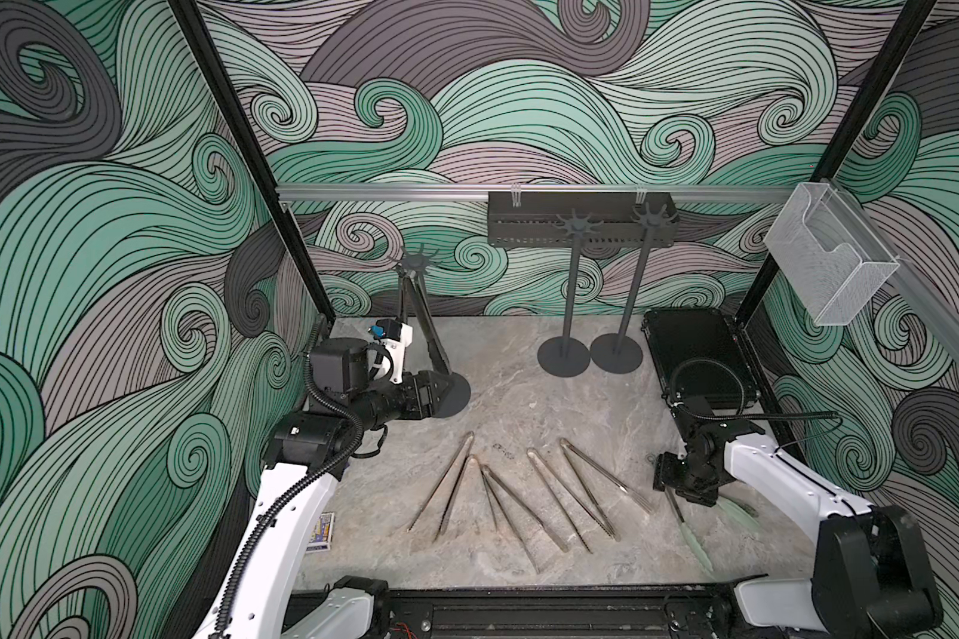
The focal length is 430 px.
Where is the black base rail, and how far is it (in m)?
(700, 616), 0.755 m
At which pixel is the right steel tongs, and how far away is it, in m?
(535, 469), 0.942 m
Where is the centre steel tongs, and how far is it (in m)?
(505, 503), 0.896 m
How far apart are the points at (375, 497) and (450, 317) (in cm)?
55.3
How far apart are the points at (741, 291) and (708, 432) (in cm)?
71.8
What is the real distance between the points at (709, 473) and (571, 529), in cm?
29.9
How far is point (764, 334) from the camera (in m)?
1.19
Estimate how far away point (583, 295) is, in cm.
123.3
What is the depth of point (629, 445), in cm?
98.5
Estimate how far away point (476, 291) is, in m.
1.21
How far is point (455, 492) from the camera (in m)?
0.90
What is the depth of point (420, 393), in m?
0.61
